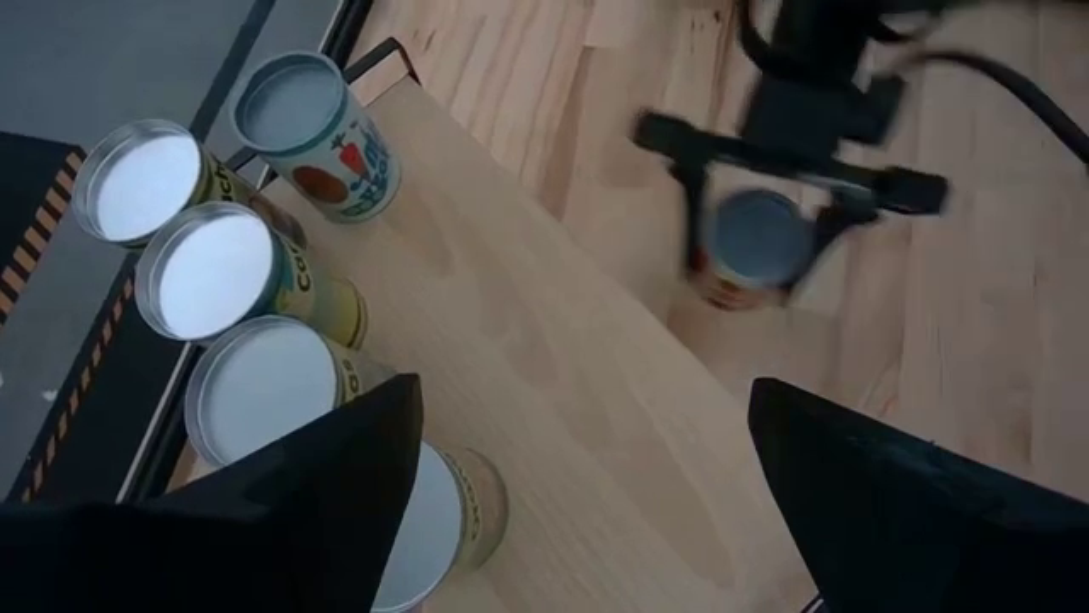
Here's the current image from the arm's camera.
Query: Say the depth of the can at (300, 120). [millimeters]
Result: Around 288 mm.
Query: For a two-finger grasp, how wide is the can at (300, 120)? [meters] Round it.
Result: Around 0.06 m.
